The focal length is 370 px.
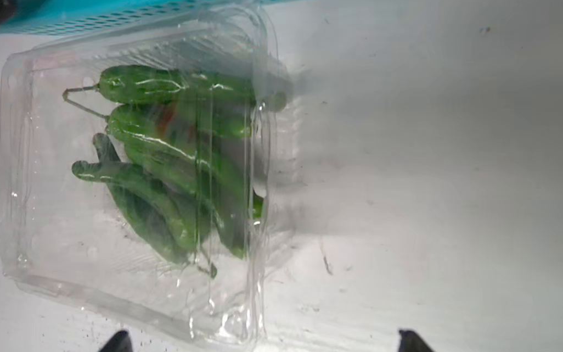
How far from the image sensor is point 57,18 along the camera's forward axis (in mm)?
139

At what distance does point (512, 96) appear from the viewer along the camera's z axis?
153mm

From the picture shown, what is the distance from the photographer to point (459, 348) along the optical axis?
16.7cm

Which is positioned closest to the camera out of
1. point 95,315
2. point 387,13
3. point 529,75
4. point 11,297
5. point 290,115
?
point 529,75

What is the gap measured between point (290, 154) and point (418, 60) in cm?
7.5

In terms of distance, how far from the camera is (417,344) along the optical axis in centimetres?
9.3

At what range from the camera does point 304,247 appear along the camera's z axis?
7.72 inches

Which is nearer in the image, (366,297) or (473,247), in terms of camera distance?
(473,247)

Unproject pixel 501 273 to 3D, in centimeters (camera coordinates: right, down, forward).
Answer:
(8.9, 3.6, 15.8)

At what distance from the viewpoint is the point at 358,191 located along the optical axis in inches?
7.16

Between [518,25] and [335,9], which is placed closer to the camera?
[518,25]

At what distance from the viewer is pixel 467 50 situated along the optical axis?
6.24 inches

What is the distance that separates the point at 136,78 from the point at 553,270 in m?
0.197

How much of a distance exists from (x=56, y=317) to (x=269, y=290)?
0.196 m

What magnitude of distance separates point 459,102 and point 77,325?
0.293 m

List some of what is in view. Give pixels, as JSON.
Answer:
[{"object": "filled container", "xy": [14, 178]}]

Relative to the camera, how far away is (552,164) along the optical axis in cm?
14.8

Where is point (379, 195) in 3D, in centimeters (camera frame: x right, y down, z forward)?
(4.6, 0.8, 17.8)
